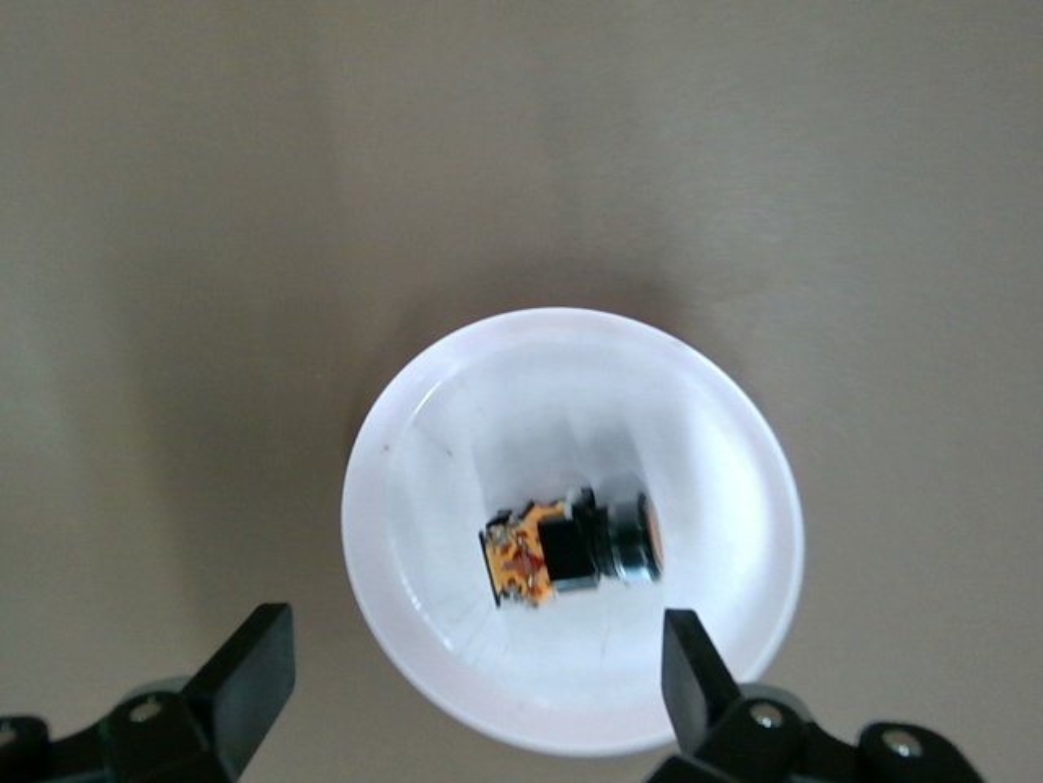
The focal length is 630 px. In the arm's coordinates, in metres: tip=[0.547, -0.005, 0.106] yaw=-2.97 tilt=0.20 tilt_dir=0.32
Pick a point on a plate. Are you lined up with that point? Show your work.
Plate: pixel (408, 473)
Where the gripper would land: (537, 517)
Gap right in the picture: about -0.061 m
Gap up in the picture: about 0.009 m
Picture right, in the arm's axes = (cos(yaw), sin(yaw)) = (cos(-2.97), sin(-2.97)) = (-0.985, -0.171)
Picture up, in the arm's axes = (-sin(yaw), cos(yaw)) = (0.171, -0.985)
Move = gap right * picture right + gap up * picture up = -0.061 * (-0.985, -0.171) + 0.009 * (0.171, -0.985) = (0.062, 0.002) m
Goal = tip + move = (0.547, -0.005) + (0.062, 0.002) = (0.609, -0.003) m
Distance to move = sqrt(0.062^2 + 0.002^2) = 0.062 m
Lined up (within 0.02 m)? 0.062 >= 0.02, so no
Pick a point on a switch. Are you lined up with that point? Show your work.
Switch: pixel (572, 550)
Where the gripper would land: (537, 517)
Gap right in the picture: about 0.015 m
Gap up in the picture: about -0.010 m
Picture right, in the arm's axes = (cos(yaw), sin(yaw)) = (cos(-2.97), sin(-2.97)) = (-0.985, -0.171)
Picture up, in the arm's axes = (-sin(yaw), cos(yaw)) = (0.171, -0.985)
Move = gap right * picture right + gap up * picture up = 0.015 * (-0.985, -0.171) + (-0.010) * (0.171, -0.985) = (-0.016, 0.007) m
Goal = tip + move = (0.547, -0.005) + (-0.016, 0.007) = (0.531, 0.002) m
Distance to move = sqrt((-0.016)^2 + 0.007^2) = 0.017 m
Lined up (within 0.02 m)? 0.017 < 0.02, so yes
